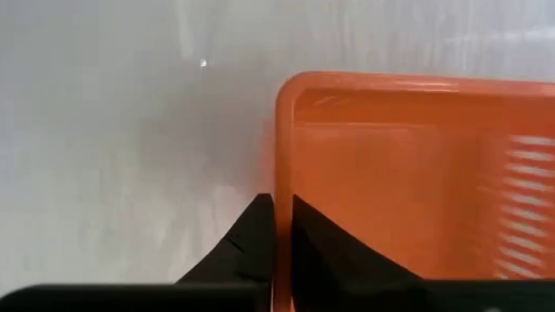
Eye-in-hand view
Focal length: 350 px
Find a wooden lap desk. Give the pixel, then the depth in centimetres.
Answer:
This image doesn't seem to have a wooden lap desk in it.
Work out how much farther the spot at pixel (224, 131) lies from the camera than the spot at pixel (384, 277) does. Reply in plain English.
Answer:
Seen from the camera, the spot at pixel (224, 131) lies further off than the spot at pixel (384, 277) by about 10.1 centimeters.
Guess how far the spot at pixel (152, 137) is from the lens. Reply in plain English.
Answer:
The distance from the camera to the spot at pixel (152, 137) is 16.1 centimeters.
